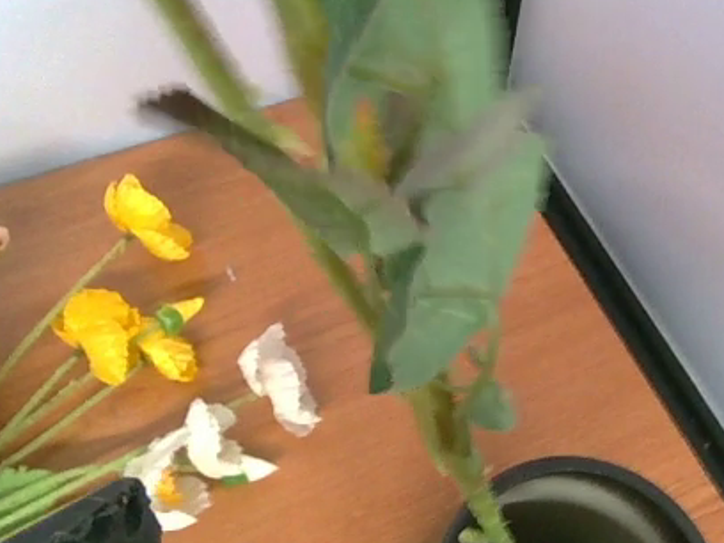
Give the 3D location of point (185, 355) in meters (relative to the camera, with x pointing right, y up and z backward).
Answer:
(-0.099, -0.048, -0.409)

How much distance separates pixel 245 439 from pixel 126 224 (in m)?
0.143

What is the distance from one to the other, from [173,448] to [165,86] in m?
0.260

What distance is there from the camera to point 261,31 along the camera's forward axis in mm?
488

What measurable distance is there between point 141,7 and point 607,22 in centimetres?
28.9

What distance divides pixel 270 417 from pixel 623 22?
0.315 metres

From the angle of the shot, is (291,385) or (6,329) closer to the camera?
(291,385)

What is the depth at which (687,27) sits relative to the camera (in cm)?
35.4

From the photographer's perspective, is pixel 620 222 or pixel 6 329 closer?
pixel 6 329

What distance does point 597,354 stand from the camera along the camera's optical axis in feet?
1.356

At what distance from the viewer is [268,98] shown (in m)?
0.539

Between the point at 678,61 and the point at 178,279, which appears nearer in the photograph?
the point at 678,61

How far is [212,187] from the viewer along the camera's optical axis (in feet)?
1.626

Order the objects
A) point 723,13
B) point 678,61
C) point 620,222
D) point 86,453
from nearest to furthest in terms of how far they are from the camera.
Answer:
point 723,13 → point 678,61 → point 86,453 → point 620,222

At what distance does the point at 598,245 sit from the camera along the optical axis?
50.1 cm

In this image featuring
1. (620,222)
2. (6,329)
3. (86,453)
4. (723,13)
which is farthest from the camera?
(620,222)

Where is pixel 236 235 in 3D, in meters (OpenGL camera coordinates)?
(-0.082, 0.024, -0.474)

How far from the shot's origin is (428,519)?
0.371 metres

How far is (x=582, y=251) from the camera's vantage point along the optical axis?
19.76 inches

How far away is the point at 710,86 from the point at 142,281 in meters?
0.356

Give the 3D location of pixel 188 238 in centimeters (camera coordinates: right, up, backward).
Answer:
(-10.5, 2.0, -44.4)

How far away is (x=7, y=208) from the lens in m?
0.494

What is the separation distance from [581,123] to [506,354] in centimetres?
18.6
